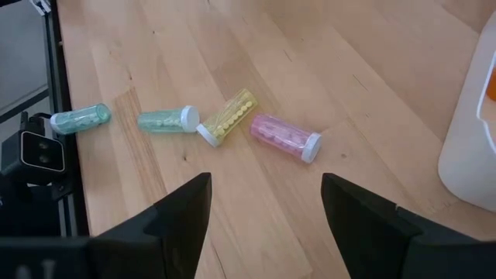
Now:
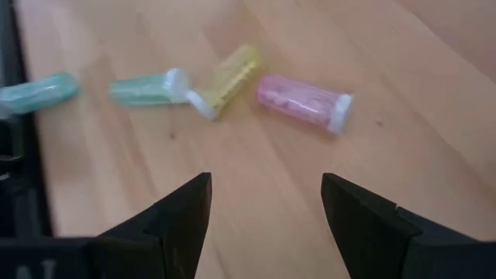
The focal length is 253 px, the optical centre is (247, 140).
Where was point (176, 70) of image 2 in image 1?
[189, 107]
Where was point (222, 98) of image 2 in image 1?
[224, 130]
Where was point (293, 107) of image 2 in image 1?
[277, 140]
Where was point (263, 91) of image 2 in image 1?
[256, 126]
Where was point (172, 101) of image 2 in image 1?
[185, 130]
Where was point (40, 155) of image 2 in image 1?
[78, 168]
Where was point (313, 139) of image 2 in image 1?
[292, 166]
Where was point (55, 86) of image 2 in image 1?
[93, 114]
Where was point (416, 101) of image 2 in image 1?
[372, 139]
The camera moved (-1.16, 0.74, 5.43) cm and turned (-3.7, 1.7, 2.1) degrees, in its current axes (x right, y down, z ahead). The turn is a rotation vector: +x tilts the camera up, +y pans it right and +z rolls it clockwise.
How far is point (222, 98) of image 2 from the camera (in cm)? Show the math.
Same point in image 1: (224, 130)
Lens distortion: small
Without the rotation = (224, 130) rotated by (3.7, -1.7, -2.1) degrees = (216, 115)
Parallax in y = 115 - 98 = 17 px
Pixels from centre = 115 - 140 = -25 px
Depth = (focal length * move down - pixels from centre * move ahead) / parallax = (253 * 0.74 - (-25) * 5.43) / 17 = (187.22 - (-135.75)) / 17 = 322.97 / 17 = 19.0 cm
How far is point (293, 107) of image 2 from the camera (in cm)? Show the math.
Same point in image 1: (277, 140)
Lens distortion: small
Without the rotation = (277, 140) rotated by (3.7, -1.7, -2.1) degrees = (269, 123)
Parallax in x = 269 - 293 = -24 px
Pixels from centre = 269 - 247 = 22 px
Depth = (focal length * move right - pixels from centre * move ahead) / parallax = (253 * (-1.16) - 22 * 5.43) / (-24) = (-293.48 - 119.46) / (-24) = -412.94 / (-24) = 17.2 cm
